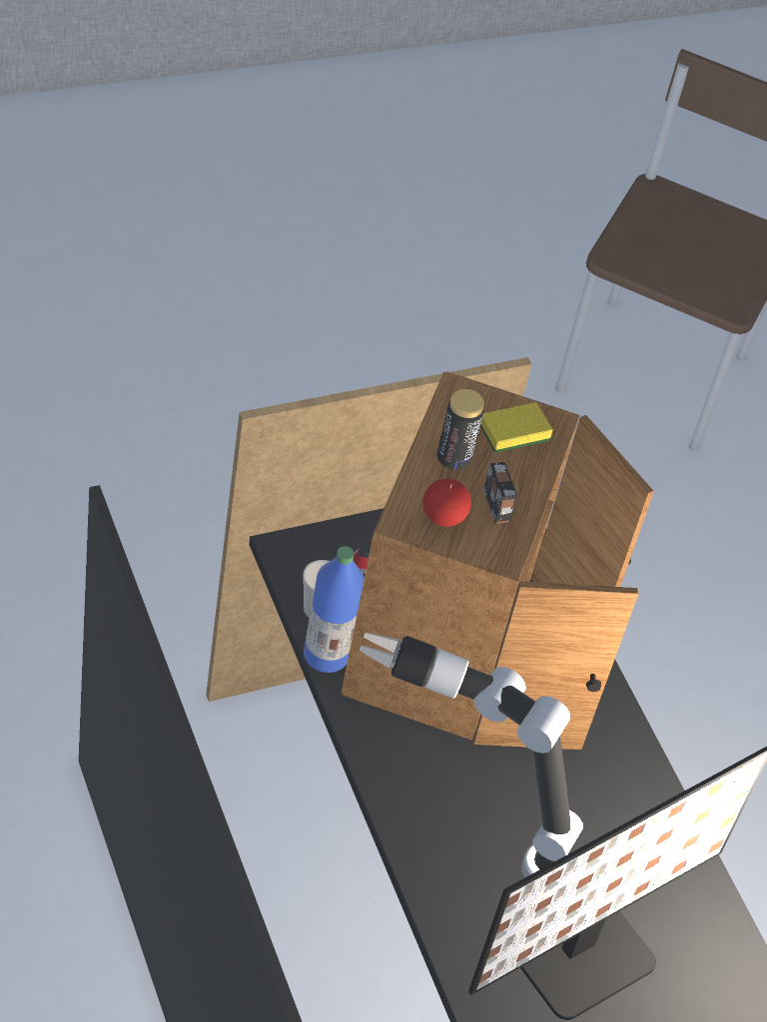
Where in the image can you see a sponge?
[515,427]

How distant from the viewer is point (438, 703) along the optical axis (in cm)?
392.3

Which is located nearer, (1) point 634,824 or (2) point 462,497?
(1) point 634,824

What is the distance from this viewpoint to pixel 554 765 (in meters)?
3.565

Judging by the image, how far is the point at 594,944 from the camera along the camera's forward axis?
3715mm

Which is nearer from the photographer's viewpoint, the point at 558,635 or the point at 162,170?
the point at 558,635

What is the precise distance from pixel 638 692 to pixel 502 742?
1.072 m

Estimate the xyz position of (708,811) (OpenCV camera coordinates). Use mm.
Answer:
(539, 499, 3516)

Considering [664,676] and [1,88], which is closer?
[664,676]

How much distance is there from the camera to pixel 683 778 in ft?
15.830

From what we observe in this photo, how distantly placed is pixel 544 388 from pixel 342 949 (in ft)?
5.737

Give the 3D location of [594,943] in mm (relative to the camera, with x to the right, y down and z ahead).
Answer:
(369, 757, 3711)

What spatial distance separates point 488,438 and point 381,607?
0.359 metres

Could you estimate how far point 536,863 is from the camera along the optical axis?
3.773m

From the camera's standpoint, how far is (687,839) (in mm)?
3559

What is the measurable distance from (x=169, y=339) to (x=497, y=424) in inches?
74.23

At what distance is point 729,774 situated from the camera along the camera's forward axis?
3.441 meters

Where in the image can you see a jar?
[460,429]

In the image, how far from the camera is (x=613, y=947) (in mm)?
3720
